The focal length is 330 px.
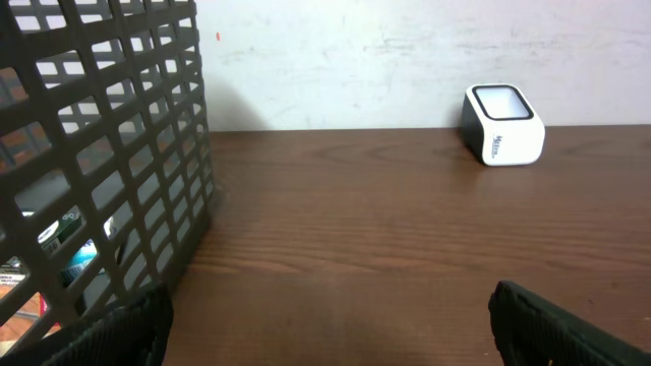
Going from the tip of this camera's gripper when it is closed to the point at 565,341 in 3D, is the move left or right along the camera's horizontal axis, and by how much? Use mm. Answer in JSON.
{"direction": "right", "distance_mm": 47}

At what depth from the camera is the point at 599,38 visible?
0.519m

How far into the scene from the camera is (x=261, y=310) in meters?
0.286

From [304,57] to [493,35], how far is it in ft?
1.001

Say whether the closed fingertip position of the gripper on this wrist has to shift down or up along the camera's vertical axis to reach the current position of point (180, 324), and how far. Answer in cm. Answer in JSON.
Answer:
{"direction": "down", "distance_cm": 8.6}

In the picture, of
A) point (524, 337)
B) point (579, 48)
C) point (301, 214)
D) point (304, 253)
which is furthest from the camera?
point (579, 48)

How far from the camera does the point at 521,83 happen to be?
0.559 m

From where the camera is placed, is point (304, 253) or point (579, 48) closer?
point (304, 253)

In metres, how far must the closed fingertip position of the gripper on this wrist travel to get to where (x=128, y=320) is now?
0.050

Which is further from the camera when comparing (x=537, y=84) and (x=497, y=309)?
(x=537, y=84)

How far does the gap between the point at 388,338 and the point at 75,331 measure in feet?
0.777

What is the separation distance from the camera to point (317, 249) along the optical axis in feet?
1.138

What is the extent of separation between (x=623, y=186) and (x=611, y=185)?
0.012 meters

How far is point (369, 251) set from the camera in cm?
34.3

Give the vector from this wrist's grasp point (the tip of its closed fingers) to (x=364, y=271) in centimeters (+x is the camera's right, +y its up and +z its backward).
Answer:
(3.7, -5.2, -22.4)

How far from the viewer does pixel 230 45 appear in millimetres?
542

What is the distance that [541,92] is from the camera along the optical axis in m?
0.566

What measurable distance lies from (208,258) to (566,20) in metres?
0.618

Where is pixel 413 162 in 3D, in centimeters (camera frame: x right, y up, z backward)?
(12.9, 3.2, -49.7)

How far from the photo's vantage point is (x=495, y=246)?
342 mm

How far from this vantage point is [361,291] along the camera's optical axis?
0.986 ft

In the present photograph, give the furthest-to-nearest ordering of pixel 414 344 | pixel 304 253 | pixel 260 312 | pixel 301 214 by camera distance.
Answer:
pixel 301 214, pixel 304 253, pixel 260 312, pixel 414 344

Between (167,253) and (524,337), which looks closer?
(524,337)

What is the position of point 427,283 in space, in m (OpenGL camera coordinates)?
(0.093, -0.093, -0.306)

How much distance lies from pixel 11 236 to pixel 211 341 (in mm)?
169

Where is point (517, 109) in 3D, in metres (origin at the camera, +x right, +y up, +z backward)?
(0.279, 0.109, -0.482)

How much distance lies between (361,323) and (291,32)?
1.475 feet
